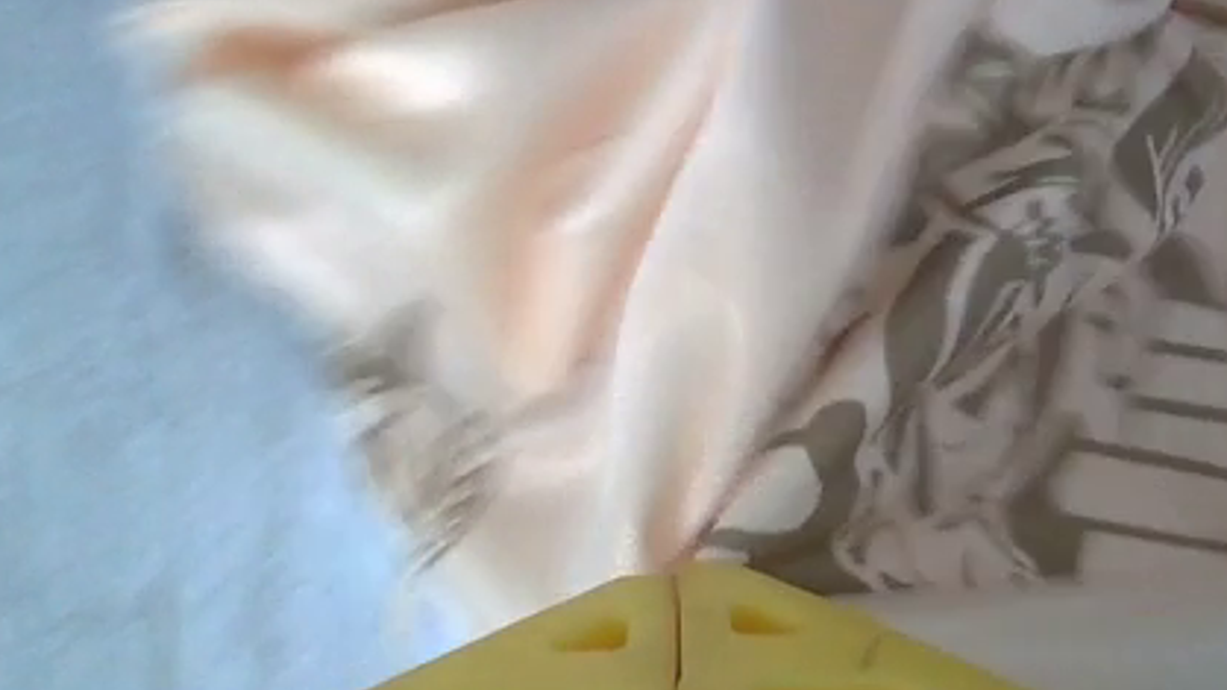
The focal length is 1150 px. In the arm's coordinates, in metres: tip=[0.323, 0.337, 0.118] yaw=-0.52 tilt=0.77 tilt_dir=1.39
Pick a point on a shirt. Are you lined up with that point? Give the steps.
Shirt: pixel (691, 165)
Going straight down, the gripper lands at: (872, 571)
Error right in the image ≈ 0.001 m
Error up in the image ≈ 0.040 m
Image right, in the arm's axes = (cos(yaw), sin(yaw)) = (cos(-0.52), sin(-0.52)) = (0.868, -0.497)
Image up, in the arm's axes = (-sin(yaw), cos(yaw)) = (0.497, 0.868)
Move = error right × image right + error up × image up = 0.001 × (0.868, -0.497) + 0.040 × (0.497, 0.868) = (0.021, 0.034) m
Target = tip + move = (0.323, 0.337) + (0.021, 0.034) = (0.344, 0.371) m
Length of the move = √(0.021² + 0.034²) = 0.040 m
Lined up (within 0.02 m)? 0.040 ≥ 0.02, so no
